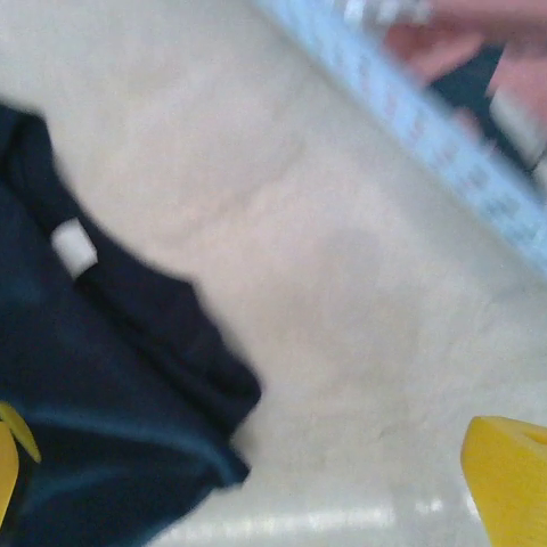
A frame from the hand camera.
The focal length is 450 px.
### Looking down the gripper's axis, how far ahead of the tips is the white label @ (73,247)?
~172 mm

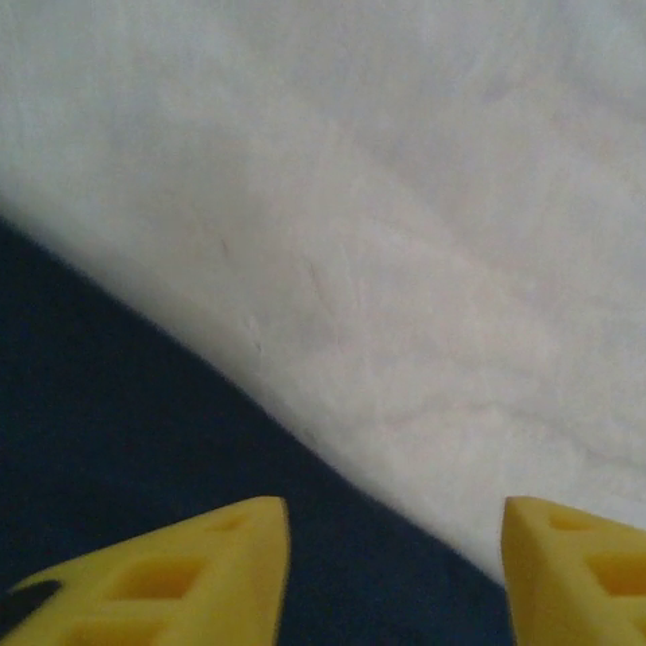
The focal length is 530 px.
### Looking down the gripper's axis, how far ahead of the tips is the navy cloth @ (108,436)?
~41 mm

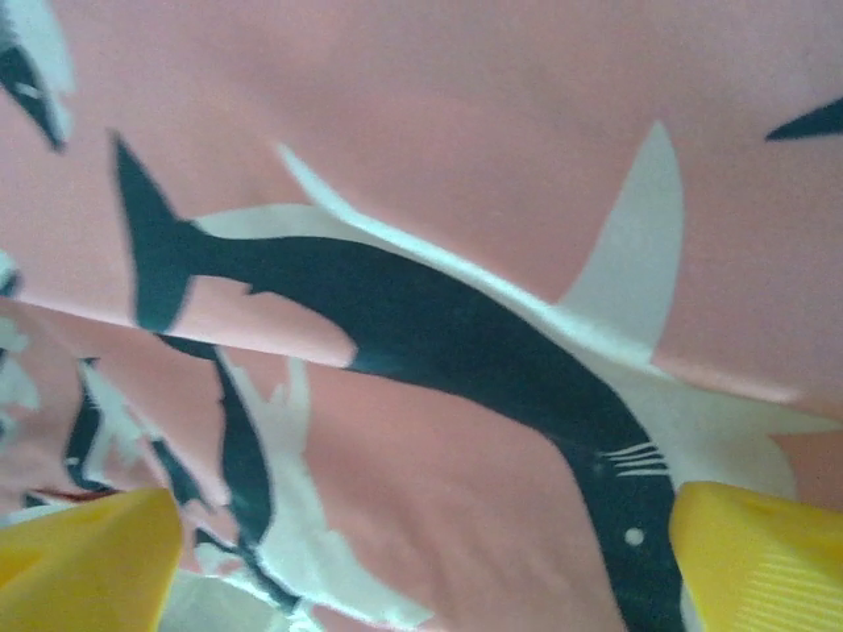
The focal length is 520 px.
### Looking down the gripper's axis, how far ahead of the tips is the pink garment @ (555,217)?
~33 mm

